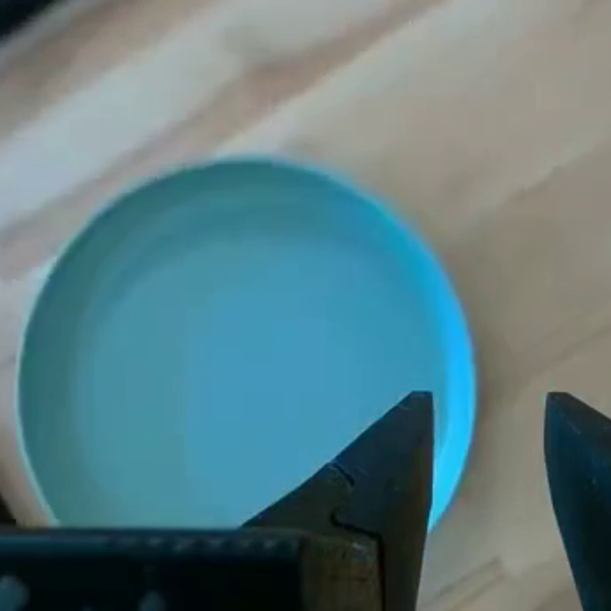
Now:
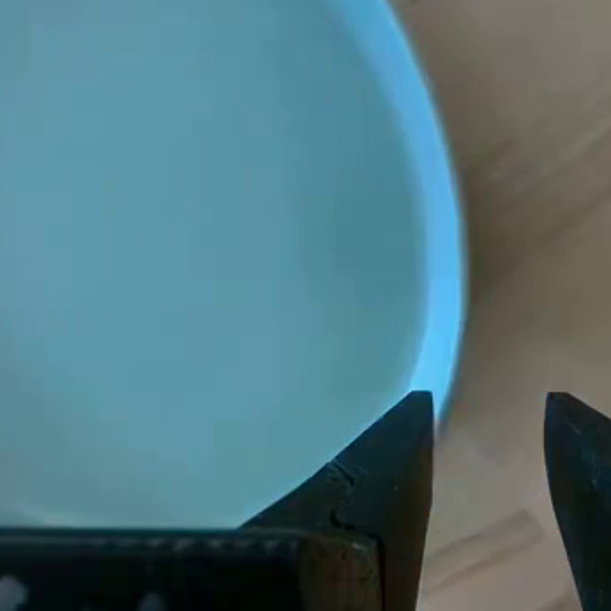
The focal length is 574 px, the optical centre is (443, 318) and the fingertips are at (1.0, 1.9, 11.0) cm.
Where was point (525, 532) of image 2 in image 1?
[495, 573]
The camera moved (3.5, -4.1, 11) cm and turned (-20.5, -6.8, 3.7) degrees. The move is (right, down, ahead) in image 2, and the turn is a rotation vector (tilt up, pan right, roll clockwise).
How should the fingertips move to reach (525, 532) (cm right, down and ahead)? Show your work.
Match in image 1: (495, 573)
Lens distortion: small
With the camera's turn undone = (495, 573) rotated by (20.5, 6.8, -3.7) degrees = (567, 349)
Parallax in y = 349 − 532 = -183 px
Pixels from centre = 349 − 318 = 31 px
Depth = (focal length × move down − pixels from centre × move ahead) ÷ parallax = (574 × (-4.1) − 31 × 11) ÷ (-183) = (-2353.4 − 341) ÷ (-183) = -2694.4 ÷ (-183) = 14.7 cm
Right of the camera = (x − centre x) × depth ÷ focal length = (525 − 443) × 14.7 ÷ 574 = 2.1 cm
Down from the camera = (y − centre y) × depth ÷ focal length = (532 − 318) × 14.7 ÷ 574 = 5.5 cm
From the fingertips = (right, down, depth) − fingertips = (2.1, 5.5, 14.7) − (1.0, 1.9, 11.0) = (1.1, 3.6, 3.7) cm
Between the fingers? no
